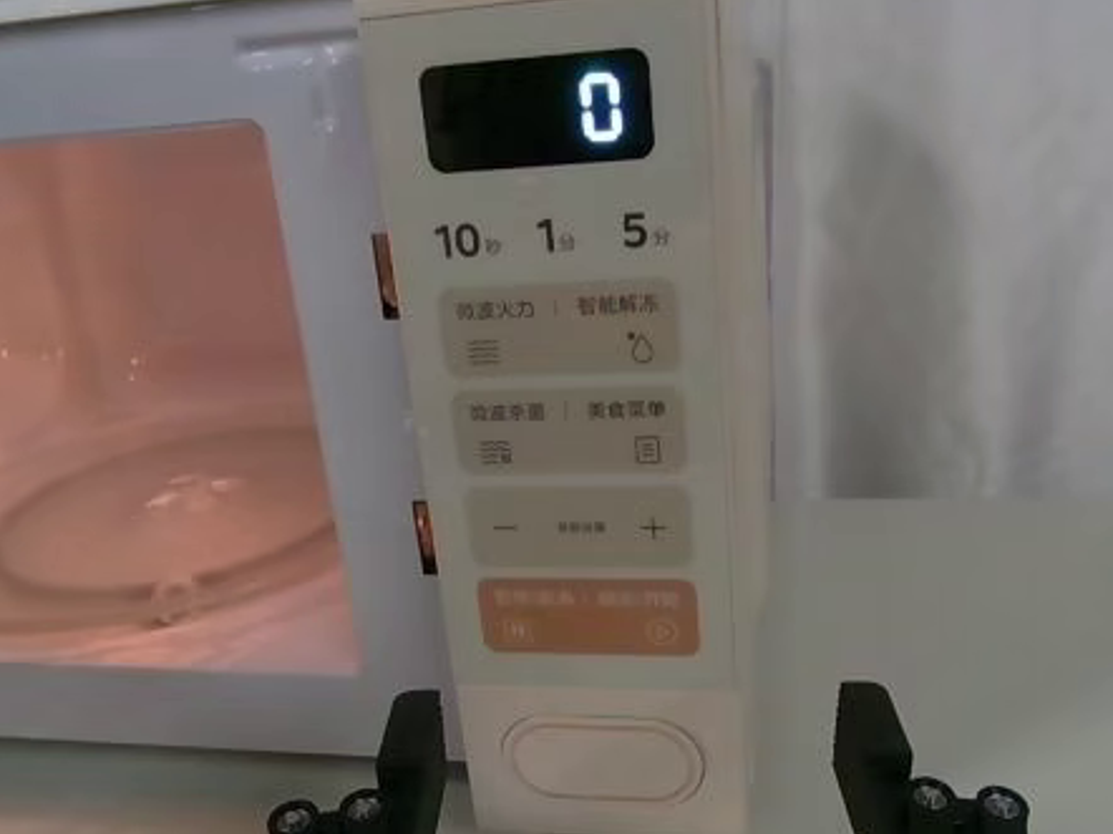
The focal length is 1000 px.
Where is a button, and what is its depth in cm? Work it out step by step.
Position in the image: (600, 759)
Endpoints: (509, 759), (703, 759)
Size in the image = 703 - 509 = 194 px
Real size ≈ 5.5 cm
Depth = focal length * real size / size in the image = 1000 * 5.5 / 194 = 28.4 cm
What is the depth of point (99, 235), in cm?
56.8
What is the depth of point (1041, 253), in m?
0.535
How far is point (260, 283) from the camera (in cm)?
58.1
